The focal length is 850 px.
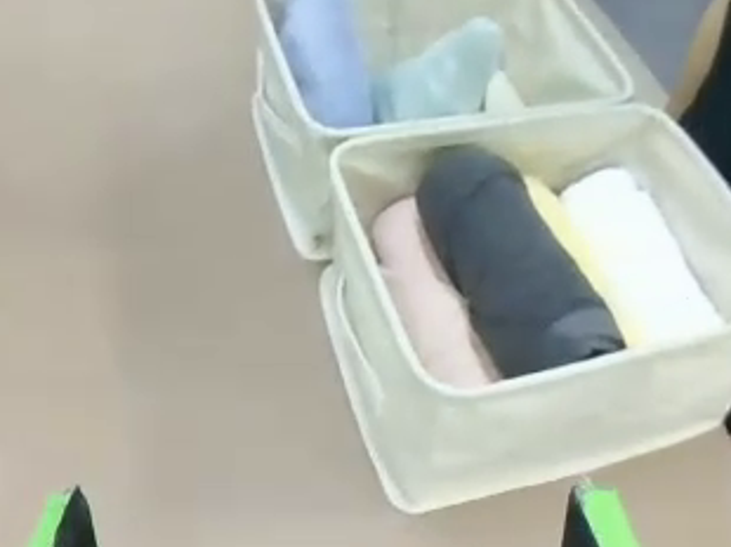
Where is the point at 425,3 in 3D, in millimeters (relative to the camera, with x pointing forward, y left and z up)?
(790, -59, 257)

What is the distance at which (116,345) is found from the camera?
2.082 feet

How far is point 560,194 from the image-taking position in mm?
696

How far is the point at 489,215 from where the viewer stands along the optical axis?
56.8 centimetres

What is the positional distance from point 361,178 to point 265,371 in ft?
0.523

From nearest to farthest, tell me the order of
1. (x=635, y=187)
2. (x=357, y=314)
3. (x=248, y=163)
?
(x=357, y=314) < (x=635, y=187) < (x=248, y=163)

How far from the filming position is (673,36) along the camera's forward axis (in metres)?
2.537

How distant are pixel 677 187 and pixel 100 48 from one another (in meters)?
0.596

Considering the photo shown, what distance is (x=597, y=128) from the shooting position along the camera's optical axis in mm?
653

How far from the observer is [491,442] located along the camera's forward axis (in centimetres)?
51.5

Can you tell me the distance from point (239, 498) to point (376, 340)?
0.148m

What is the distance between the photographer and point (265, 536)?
1.804 ft

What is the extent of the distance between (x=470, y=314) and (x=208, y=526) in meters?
0.224

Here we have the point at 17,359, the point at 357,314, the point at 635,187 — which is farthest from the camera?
the point at 635,187

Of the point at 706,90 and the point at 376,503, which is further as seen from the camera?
the point at 706,90

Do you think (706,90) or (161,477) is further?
(706,90)

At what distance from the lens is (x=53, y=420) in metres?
0.588

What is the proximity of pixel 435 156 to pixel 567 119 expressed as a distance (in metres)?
0.108

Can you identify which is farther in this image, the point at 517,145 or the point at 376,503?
the point at 517,145

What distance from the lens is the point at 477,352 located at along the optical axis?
0.565 metres

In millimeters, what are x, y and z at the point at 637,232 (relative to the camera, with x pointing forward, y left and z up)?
(647, -213, 32)

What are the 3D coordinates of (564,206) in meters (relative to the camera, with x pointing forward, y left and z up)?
(0.682, -0.162, 0.054)

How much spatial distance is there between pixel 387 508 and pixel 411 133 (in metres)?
0.261
